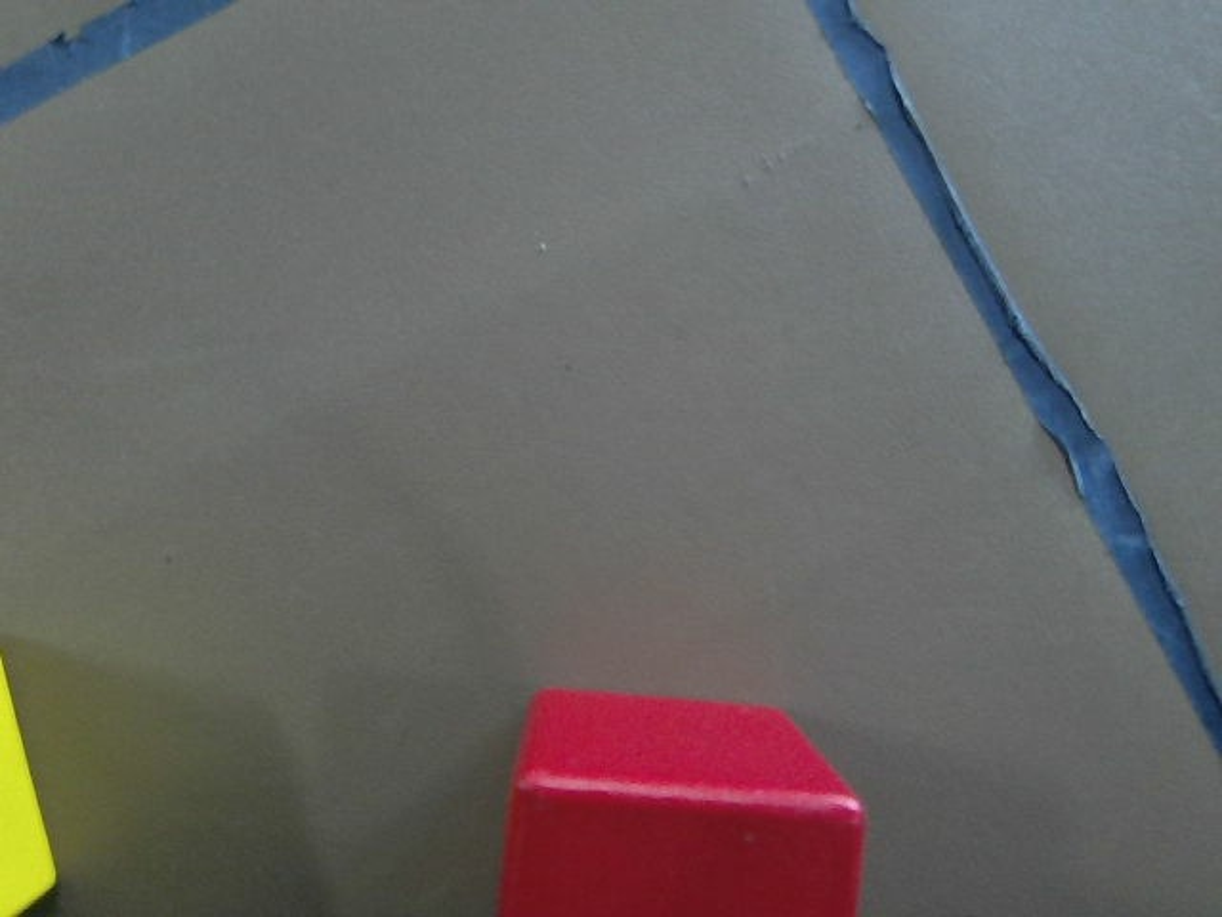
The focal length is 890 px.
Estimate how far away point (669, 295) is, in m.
0.174
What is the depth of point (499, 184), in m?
0.173
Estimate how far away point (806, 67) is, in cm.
17.6
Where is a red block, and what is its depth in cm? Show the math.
Position in the image: (655, 807)
Endpoints: (512, 803), (860, 803)
Size in pixels = 860 − 512 = 348 px
Physical size ≈ 4.9 cm
Distance from the camera = focal length × physical size / size in pixels = 890 × 4.9 / 348 = 12.5 cm
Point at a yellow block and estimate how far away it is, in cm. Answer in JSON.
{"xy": [27, 870], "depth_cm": 15.7}
